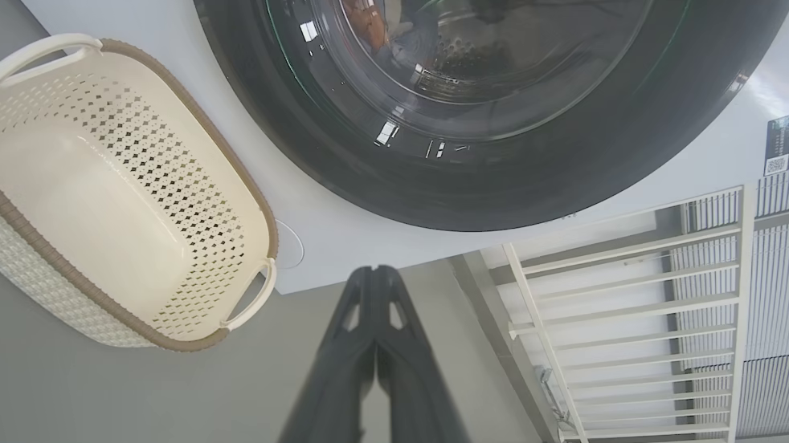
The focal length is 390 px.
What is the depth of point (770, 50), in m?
0.291
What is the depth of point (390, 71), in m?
0.438
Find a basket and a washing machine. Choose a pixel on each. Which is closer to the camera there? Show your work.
Basket: pixel (98, 193), depth: about 45.0 cm
Washing machine: pixel (623, 95), depth: about 32.4 cm
Comparison: 32.4 < 45.0
Closer to the camera: washing machine
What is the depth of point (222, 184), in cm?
48.2
